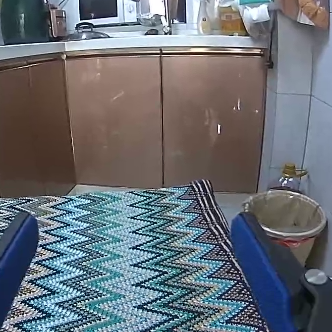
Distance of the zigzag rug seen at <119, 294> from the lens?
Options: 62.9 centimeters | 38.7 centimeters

38.7 centimeters

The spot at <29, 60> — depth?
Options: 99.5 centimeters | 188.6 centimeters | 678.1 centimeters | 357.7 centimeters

99.5 centimeters

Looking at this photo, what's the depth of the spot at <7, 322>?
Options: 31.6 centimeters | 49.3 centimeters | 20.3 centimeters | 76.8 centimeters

31.6 centimeters

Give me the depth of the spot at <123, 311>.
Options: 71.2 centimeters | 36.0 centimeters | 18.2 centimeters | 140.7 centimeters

36.0 centimeters

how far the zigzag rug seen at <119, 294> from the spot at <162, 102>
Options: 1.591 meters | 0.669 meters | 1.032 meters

1.032 meters

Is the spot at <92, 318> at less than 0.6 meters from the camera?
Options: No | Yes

Yes

